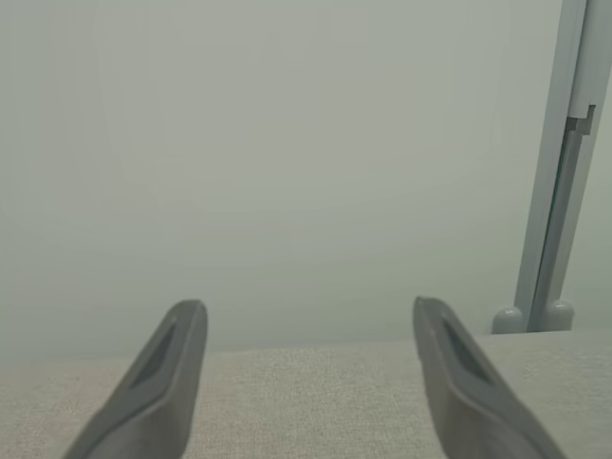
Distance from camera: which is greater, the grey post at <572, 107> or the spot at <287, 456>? The grey post at <572, 107>.
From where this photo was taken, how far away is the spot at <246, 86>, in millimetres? Approx. 574 millimetres.
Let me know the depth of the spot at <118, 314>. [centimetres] Approx. 64.3 centimetres.
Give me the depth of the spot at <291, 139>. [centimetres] Approx. 59.6 centimetres.
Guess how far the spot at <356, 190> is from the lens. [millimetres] Approx. 623 millimetres.
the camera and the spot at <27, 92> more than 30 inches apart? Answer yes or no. No.
